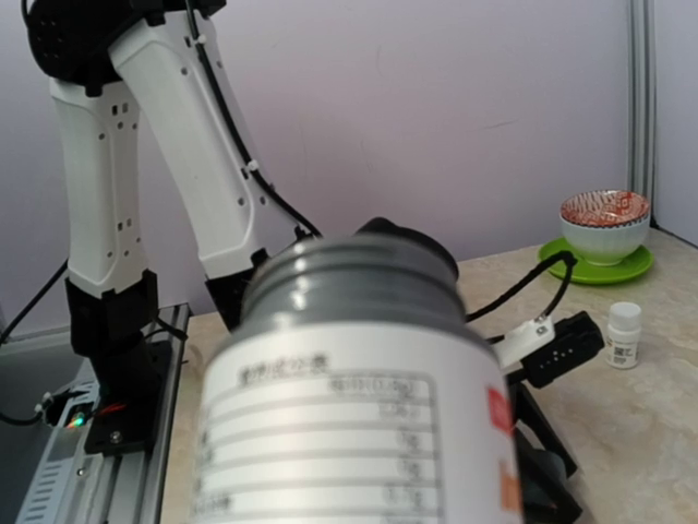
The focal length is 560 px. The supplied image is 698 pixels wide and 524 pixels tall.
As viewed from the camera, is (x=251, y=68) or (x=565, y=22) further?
(x=565, y=22)

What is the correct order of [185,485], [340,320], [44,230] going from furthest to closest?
[44,230] > [185,485] > [340,320]

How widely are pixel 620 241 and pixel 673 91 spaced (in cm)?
28.2

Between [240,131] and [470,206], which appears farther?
[470,206]

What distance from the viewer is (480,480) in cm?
6.7

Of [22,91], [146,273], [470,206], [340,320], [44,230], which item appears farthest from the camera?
[470,206]

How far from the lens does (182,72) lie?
0.340 metres

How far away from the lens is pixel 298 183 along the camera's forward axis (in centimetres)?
75.4

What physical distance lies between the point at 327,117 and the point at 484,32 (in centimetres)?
25.1

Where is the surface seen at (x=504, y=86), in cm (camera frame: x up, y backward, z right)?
(25.1, -76.1, 23.1)

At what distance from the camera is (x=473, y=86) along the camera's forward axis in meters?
0.753

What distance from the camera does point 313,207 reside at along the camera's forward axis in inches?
30.36

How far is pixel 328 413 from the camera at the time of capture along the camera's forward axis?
65 mm

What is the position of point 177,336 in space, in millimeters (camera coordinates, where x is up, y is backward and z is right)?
(-88, -639, -196)

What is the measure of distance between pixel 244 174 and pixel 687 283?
1.852 feet

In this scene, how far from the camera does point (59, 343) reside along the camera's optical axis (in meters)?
0.717

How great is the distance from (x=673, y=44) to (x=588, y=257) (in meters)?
0.347

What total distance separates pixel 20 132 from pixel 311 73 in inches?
15.36

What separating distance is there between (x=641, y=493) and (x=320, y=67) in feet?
1.967

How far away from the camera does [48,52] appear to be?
1.174 feet

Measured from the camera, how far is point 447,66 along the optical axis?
73.5 cm

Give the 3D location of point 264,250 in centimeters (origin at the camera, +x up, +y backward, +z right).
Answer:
(0.8, -36.2, -5.2)

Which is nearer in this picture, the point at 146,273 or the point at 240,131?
the point at 240,131
